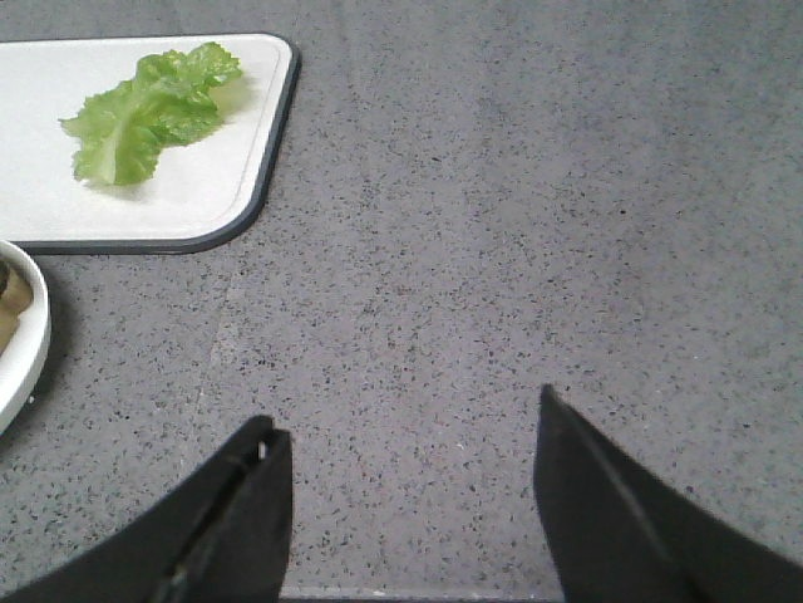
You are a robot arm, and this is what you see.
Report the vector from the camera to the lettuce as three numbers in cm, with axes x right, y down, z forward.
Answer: [-17.1, -12.6, 44.4]
